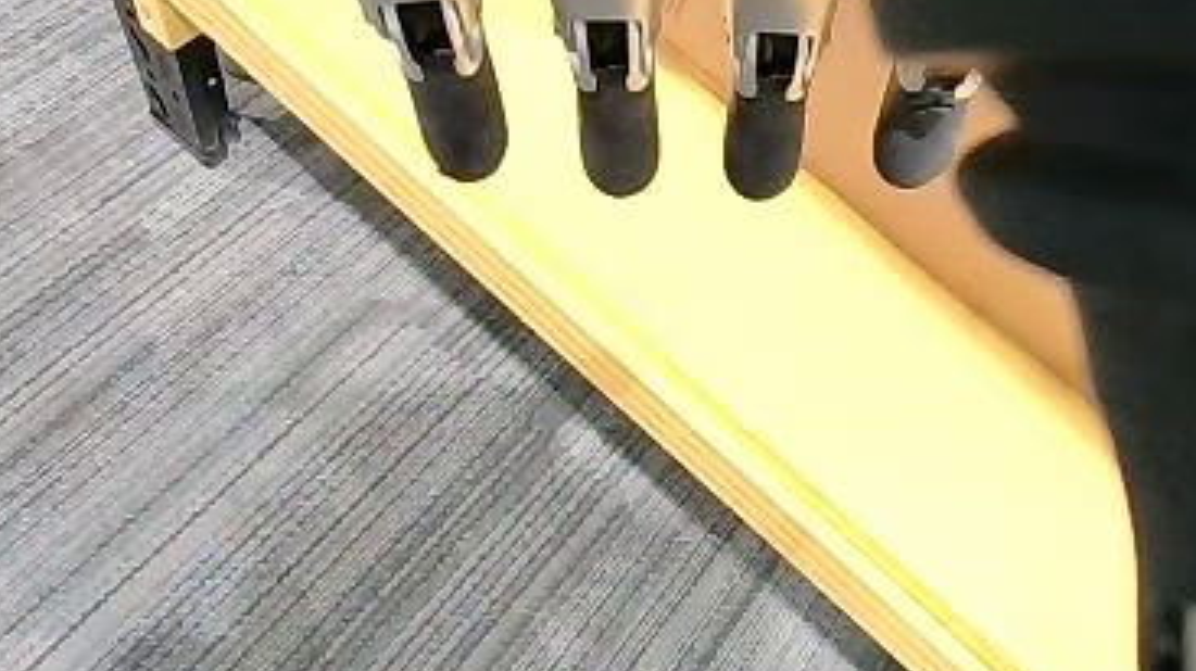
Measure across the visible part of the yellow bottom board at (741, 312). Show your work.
Actual size ≈ 15.6 cm
Edge pixels: (644, 426), (839, 199)
Size in the image = √((839 - 644)² + (426 - 199)²) = 299 px
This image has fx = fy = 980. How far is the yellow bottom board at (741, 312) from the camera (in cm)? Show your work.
Distance = focal length · actual size / size in the image = 980 · 15.6 / 299 = 51.1 cm
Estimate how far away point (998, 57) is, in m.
0.056
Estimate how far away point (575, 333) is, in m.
0.470
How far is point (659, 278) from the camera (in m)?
0.474
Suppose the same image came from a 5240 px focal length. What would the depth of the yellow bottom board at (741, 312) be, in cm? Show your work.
Distance = focal length · actual size / size in the image = 5240 · 15.6 / 299 = 273.4 cm
